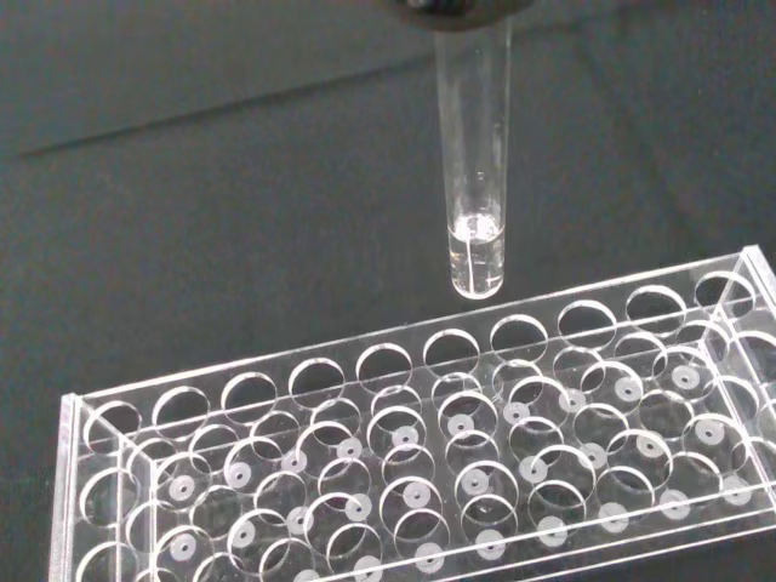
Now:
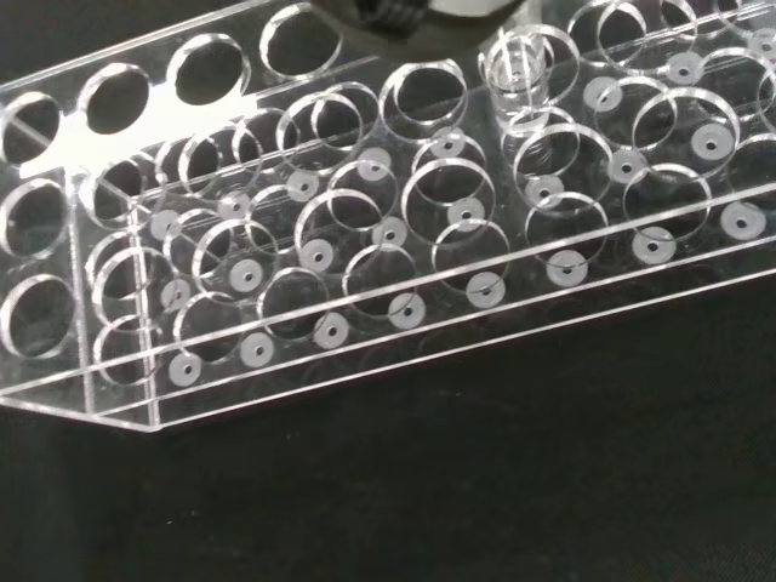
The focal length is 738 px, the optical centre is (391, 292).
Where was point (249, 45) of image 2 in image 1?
[279, 380]
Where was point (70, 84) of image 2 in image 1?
[149, 397]
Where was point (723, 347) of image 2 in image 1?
out of view
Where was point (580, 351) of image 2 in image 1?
out of view
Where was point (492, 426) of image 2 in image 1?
out of view
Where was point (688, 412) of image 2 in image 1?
out of view
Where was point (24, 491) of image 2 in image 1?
out of view
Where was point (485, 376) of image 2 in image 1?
out of view
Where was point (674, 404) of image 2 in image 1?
out of view
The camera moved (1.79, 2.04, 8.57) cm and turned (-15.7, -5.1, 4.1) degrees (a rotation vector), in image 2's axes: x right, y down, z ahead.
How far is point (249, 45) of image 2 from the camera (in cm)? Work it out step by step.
In image 1: (279, 380)
Lens distortion: small
Without the rotation = (279, 380) rotated by (15.7, 5.1, -4.1) degrees = (345, 182)
Disparity in y = 182 − 45 = 137 px
Pixels from centre = 182 − 292 = -110 px
Depth = (focal length × move down − pixels from centre × move ahead) / disparity = (738 × 2.04 − (-110) × 8.57) / 137 = (1505.52 − (-942.7)) / 137 = 2448.22 / 137 = 17.9 cm
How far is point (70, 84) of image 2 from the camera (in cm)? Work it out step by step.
In image 1: (149, 397)
Lens distortion: small
Without the rotation = (149, 397) rotated by (15.7, 5.1, -4.1) degrees = (222, 208)
Disparity in x = 222 − 70 = 152 px
Pixels from centre = 222 − 391 = -169 px
Depth = (focal length × move right − pixels from centre × move ahead) / disparity = (738 × 1.79 − (-169) × 8.57) / 152 = (1321.02 − (-1448.33)) / 152 = 2769.35 / 152 = 18.2 cm
